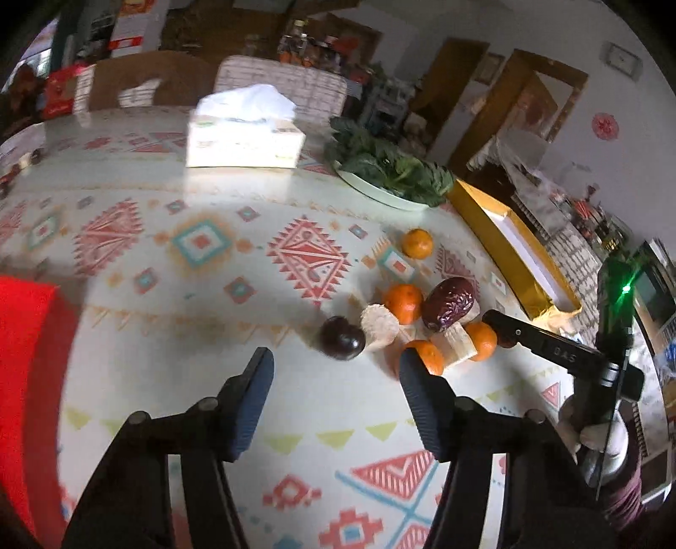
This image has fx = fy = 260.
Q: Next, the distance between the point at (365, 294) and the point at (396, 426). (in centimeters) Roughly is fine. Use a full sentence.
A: The point at (396, 426) lies at a distance from the point at (365, 294) of about 11 centimeters.
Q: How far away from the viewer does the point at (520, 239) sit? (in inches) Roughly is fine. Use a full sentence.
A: The camera sees the point at (520, 239) at a depth of 20 inches.
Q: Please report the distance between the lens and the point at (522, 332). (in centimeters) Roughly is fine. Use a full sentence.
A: Looking through the camera, the point at (522, 332) is about 19 centimeters away.
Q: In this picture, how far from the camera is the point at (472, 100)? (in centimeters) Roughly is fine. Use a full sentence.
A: Measured from the camera, the point at (472, 100) is 195 centimeters away.
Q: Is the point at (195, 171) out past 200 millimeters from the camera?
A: yes
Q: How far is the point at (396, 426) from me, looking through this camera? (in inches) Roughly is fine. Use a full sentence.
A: The camera is separated from the point at (396, 426) by 6 inches.
